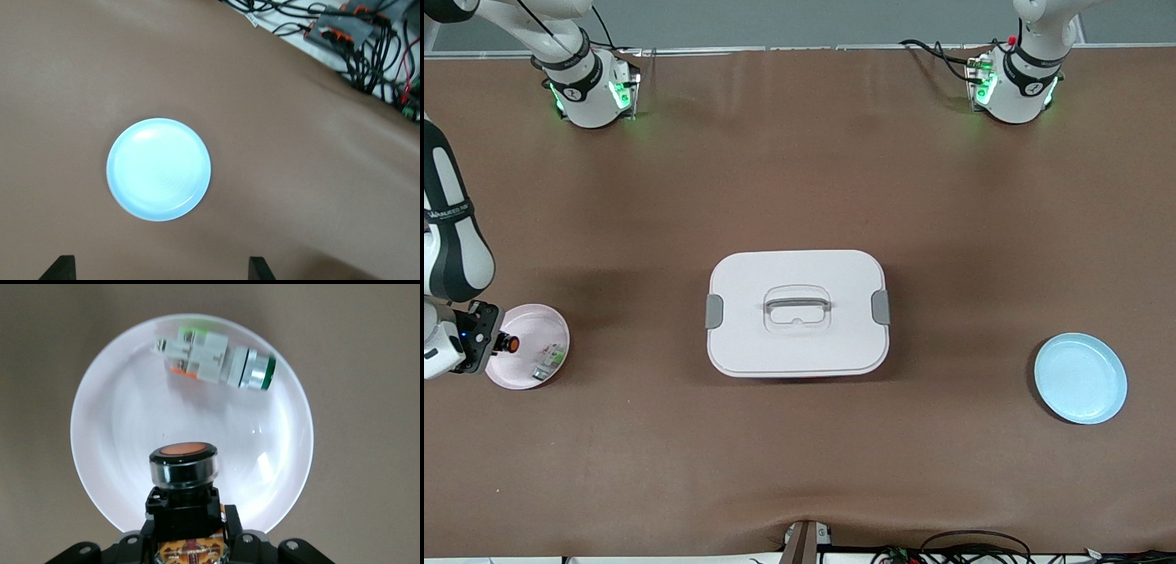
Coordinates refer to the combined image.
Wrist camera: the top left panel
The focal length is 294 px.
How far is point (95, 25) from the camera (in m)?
0.524
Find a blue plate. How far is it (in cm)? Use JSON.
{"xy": [159, 168], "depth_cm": 53.8}
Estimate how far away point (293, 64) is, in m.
0.547
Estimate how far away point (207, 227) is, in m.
0.555
